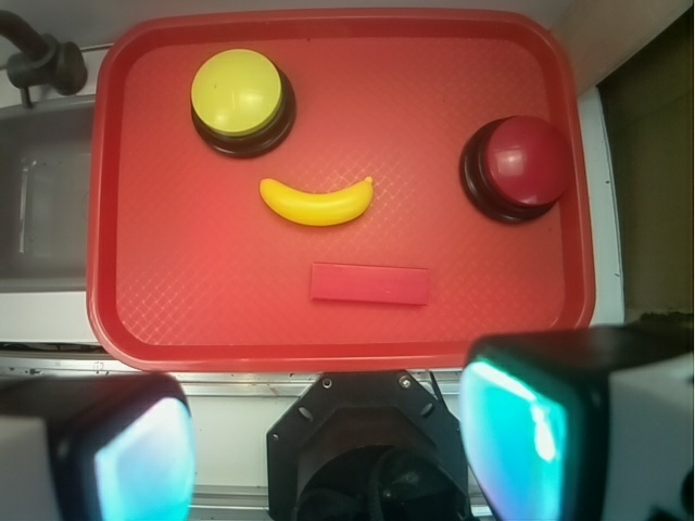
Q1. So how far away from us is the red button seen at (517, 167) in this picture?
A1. Approximately 10.7 inches.

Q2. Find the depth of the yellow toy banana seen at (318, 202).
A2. Approximately 11.1 inches.

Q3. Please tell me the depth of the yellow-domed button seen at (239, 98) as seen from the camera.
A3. Approximately 10.8 inches.

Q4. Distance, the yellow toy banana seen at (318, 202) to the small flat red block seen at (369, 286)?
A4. Approximately 3.0 inches.

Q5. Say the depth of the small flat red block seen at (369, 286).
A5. Approximately 11.2 inches.

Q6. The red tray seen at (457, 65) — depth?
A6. Approximately 12.4 inches.

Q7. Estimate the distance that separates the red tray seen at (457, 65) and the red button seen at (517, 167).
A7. Approximately 4.6 inches.

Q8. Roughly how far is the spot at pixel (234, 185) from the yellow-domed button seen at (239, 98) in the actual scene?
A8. Approximately 2.7 inches.

